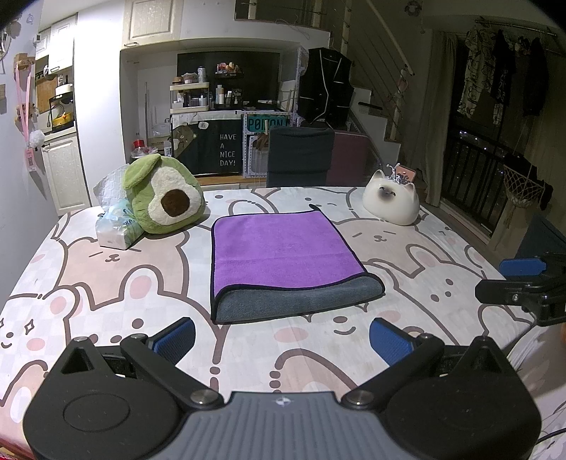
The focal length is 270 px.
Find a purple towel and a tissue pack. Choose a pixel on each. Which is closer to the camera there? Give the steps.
Purple towel: pixel (279, 251), depth ≈ 53.2 cm
Tissue pack: pixel (113, 230), depth ≈ 47.6 cm
Comparison: 47.6 < 53.2
Answer: tissue pack
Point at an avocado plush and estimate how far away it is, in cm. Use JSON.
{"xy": [162, 198], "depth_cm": 52.2}
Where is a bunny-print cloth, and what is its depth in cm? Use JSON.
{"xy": [105, 283], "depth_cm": 41.9}
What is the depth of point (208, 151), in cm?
207.6
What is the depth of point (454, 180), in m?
2.579
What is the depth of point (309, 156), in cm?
139.3
